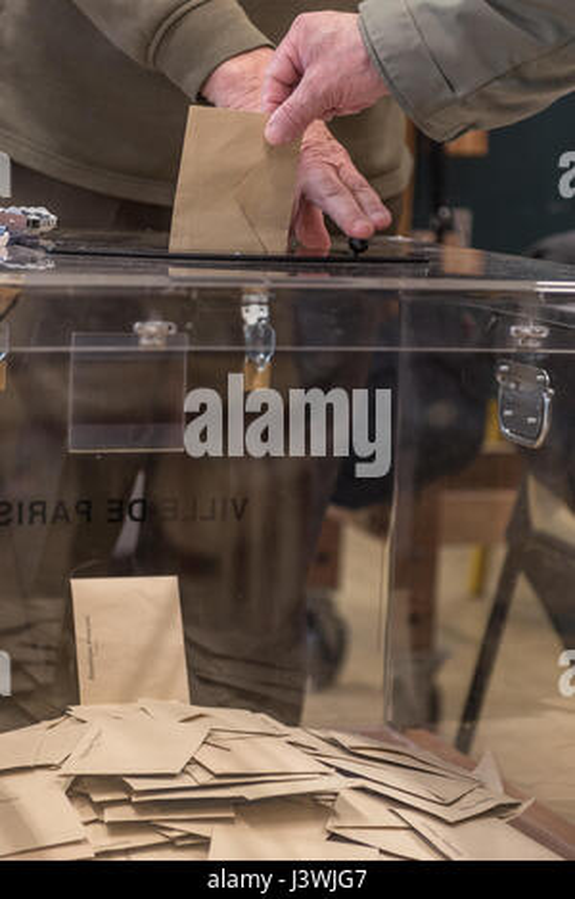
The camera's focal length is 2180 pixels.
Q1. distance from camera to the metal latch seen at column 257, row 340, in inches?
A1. I'd say 66.1in.

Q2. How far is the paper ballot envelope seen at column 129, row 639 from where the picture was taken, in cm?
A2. Roughly 181.4cm.

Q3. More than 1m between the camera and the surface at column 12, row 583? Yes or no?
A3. yes

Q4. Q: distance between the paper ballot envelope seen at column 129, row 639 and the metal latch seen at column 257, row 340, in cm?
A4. 29.8cm or so.

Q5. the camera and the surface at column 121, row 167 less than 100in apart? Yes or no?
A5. yes

